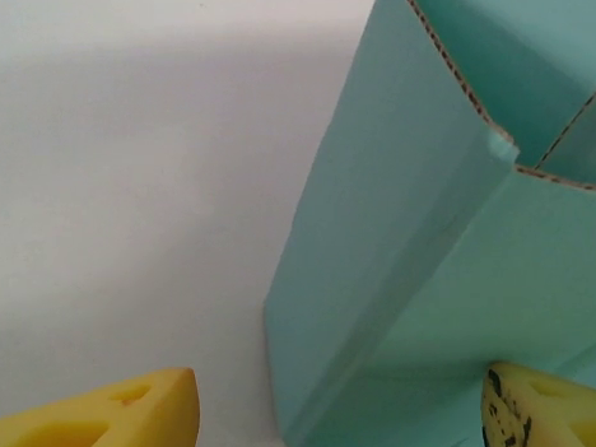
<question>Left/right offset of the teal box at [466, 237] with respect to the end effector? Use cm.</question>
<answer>1.5 cm to the right</answer>
